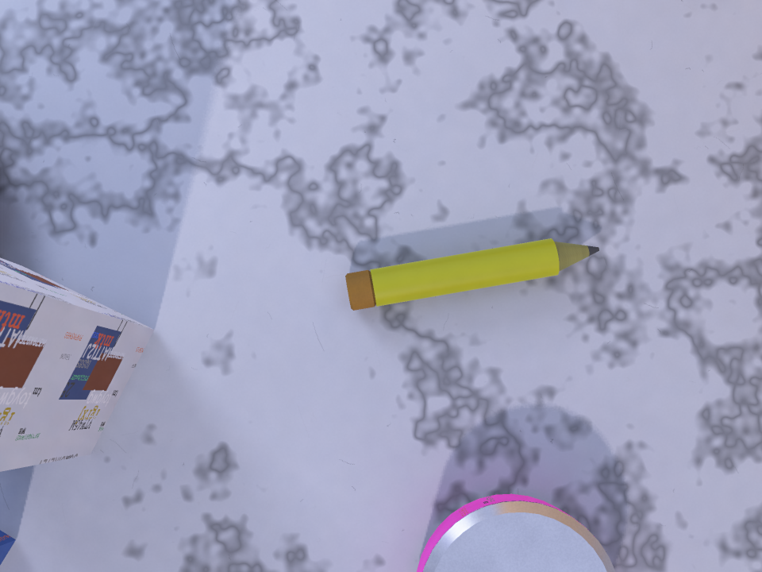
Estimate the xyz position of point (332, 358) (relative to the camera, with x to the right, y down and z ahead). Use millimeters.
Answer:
(-22, 34, 388)

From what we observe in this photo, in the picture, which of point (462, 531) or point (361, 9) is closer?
point (462, 531)

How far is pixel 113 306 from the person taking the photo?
1.283 ft

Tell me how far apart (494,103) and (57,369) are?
0.234 metres

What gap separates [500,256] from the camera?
1.237 ft

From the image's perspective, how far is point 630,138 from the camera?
0.402m

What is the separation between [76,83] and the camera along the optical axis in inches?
15.98

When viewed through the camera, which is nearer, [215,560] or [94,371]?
[94,371]

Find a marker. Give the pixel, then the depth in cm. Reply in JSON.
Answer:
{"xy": [462, 272], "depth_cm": 37.6}

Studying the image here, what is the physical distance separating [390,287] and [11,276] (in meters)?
0.160

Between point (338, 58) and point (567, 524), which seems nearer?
point (567, 524)

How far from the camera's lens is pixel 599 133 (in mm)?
402

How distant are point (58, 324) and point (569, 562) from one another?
22.1 cm

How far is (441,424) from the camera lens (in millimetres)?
383

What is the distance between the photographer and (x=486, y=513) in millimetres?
346

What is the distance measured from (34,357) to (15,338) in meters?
0.021

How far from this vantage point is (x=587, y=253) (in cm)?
38.3

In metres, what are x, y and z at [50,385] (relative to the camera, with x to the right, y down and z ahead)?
(-0.119, 0.036, 0.299)
